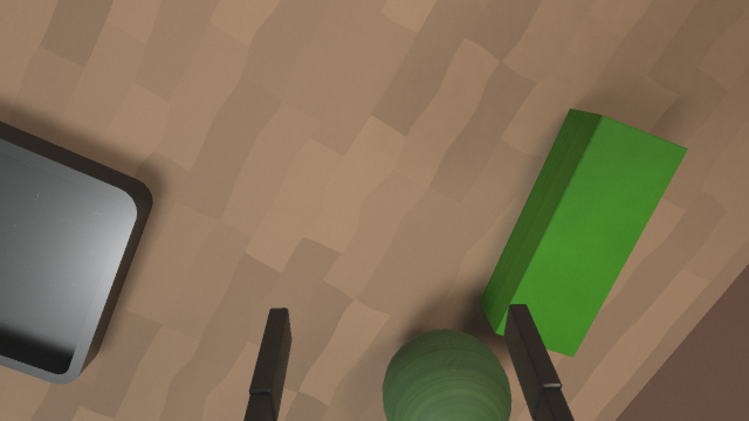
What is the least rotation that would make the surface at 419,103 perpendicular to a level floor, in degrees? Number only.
90

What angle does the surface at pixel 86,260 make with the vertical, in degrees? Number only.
90

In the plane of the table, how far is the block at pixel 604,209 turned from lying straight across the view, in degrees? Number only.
70

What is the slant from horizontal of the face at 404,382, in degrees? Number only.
65

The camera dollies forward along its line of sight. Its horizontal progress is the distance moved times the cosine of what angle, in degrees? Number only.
73

